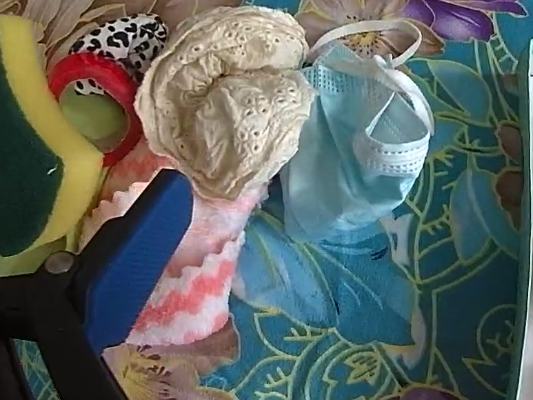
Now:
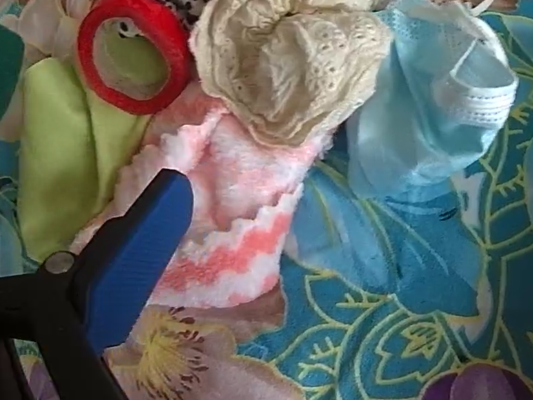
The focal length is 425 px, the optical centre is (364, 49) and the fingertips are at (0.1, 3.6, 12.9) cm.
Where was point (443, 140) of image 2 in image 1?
[366, 188]
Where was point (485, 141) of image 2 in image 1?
[404, 189]
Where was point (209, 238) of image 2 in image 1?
[163, 284]
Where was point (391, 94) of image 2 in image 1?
[319, 147]
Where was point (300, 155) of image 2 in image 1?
[239, 206]
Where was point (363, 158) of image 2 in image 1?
[295, 207]
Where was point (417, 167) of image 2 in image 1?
[342, 215]
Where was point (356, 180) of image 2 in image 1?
[291, 227]
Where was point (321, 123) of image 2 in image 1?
[252, 179]
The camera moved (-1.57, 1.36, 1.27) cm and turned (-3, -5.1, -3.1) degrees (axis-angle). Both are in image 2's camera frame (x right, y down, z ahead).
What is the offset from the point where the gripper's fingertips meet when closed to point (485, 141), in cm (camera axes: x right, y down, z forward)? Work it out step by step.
In image 1: (404, 189)
Lens distortion: too large to triangulate
Depth ≈ 13.8 cm
Right of the camera ≈ 4.1 cm
Down from the camera ≈ 3.1 cm
From the fingertips = (right, down, depth) - fingertips = (4.1, 3.1, 13.8) - (0.1, 3.6, 12.9) = (4.0, -0.5, 0.9) cm
Between the fingers? maybe
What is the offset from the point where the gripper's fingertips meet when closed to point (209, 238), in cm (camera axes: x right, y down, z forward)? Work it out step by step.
In image 1: (163, 284)
Lens distortion: too large to triangulate
Depth ≈ 12.9 cm
Right of the camera ≈ -5.4 cm
Down from the camera ≈ 6.5 cm
From the fingertips = (right, down, depth) - fingertips = (-5.4, 6.5, 12.9) - (0.1, 3.6, 12.9) = (-5.5, 2.9, 0.0) cm
Between the fingers? no
